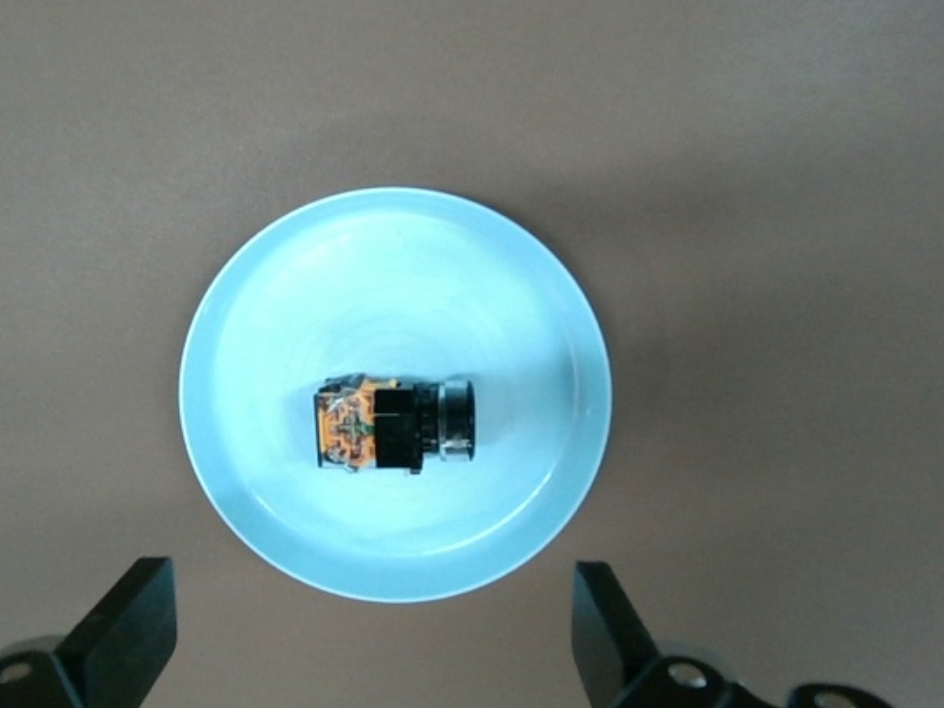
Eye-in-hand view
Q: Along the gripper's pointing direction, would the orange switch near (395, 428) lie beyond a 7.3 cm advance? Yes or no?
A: yes
